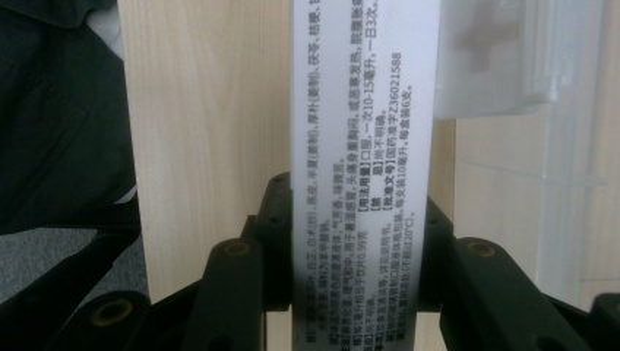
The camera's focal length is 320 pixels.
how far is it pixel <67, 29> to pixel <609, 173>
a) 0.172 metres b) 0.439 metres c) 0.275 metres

b

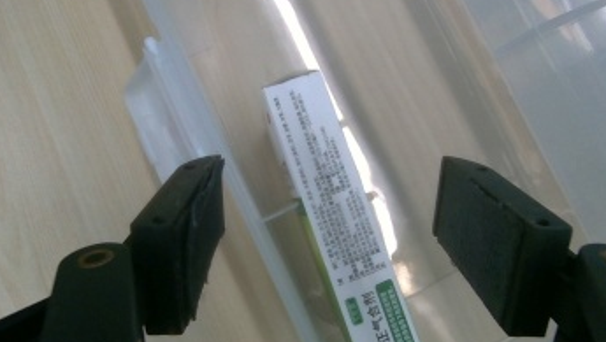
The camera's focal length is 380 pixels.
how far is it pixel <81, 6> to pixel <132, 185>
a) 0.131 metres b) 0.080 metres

a

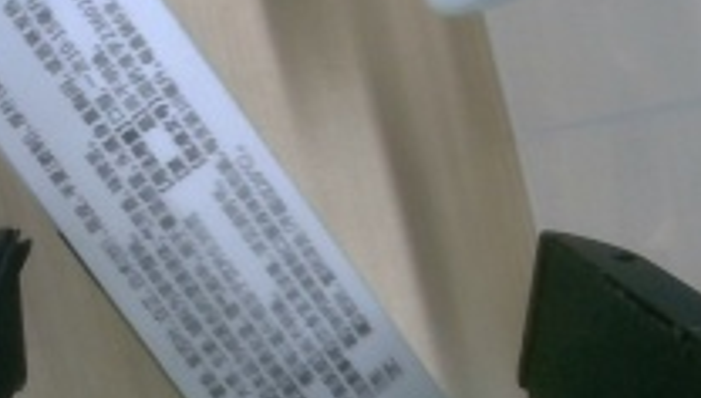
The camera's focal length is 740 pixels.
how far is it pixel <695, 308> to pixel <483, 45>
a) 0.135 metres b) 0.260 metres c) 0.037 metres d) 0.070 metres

a

